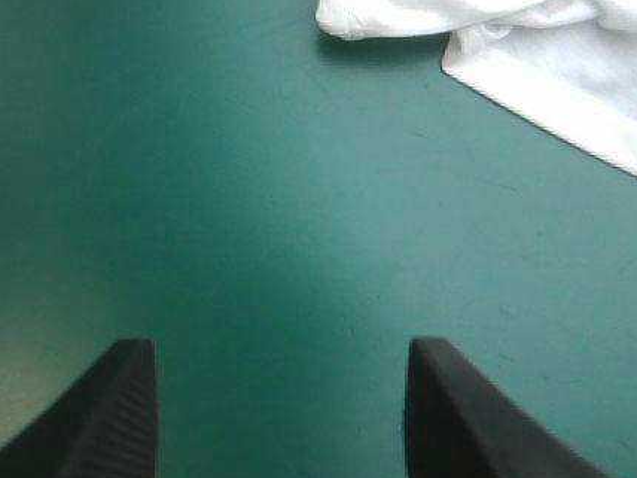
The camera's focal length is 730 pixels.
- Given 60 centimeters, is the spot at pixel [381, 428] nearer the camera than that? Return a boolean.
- true
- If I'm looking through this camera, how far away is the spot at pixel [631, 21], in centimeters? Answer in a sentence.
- The spot at pixel [631, 21] is at a depth of 33 centimeters.
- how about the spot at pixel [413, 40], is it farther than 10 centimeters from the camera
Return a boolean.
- true
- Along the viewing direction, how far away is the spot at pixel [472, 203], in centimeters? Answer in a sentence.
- The depth of the spot at pixel [472, 203] is 33 centimeters.
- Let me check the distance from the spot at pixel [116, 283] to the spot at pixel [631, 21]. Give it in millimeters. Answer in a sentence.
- The Euclidean distance from the spot at pixel [116, 283] to the spot at pixel [631, 21] measures 258 millimeters.
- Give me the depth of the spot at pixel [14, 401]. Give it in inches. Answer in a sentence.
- From the viewpoint of this photo, the spot at pixel [14, 401] is 13 inches away.
